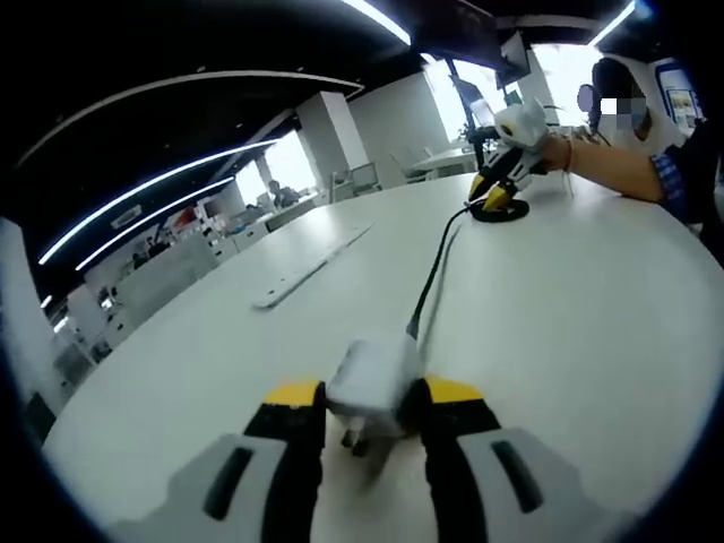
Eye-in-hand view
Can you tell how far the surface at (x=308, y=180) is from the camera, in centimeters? 515.4 cm
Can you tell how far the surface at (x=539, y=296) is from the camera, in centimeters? 14.5 cm
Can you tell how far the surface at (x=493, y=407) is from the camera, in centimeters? 9.3 cm
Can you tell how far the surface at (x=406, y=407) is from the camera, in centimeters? 8.8 cm
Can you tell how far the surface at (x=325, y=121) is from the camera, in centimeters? 384.1 cm
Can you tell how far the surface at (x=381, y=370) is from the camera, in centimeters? 9.5 cm
